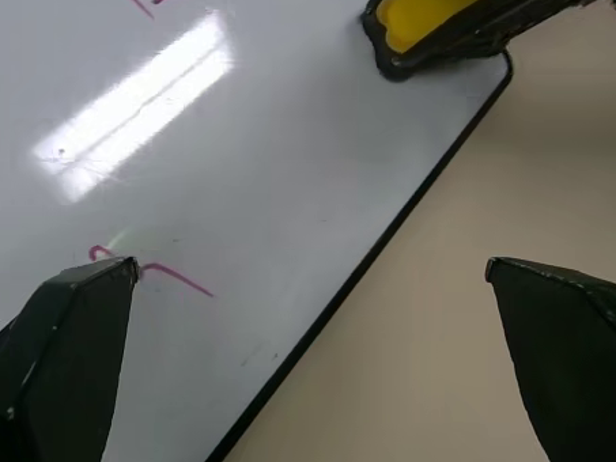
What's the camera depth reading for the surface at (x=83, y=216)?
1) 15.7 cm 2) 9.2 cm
1
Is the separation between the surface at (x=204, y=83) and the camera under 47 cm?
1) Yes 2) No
1
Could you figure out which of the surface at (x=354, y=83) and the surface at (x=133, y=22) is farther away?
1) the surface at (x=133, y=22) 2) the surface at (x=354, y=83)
2
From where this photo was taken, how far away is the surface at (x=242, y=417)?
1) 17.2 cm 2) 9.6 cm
1
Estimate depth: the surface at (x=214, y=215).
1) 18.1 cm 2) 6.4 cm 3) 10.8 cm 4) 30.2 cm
1
